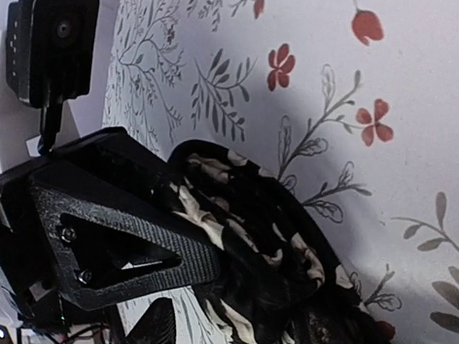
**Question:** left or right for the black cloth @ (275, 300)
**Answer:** Right, I think.

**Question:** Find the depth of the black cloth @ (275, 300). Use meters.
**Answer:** About 0.080 meters.

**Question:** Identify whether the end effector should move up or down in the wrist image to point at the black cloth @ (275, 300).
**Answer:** Up from the camera's view.

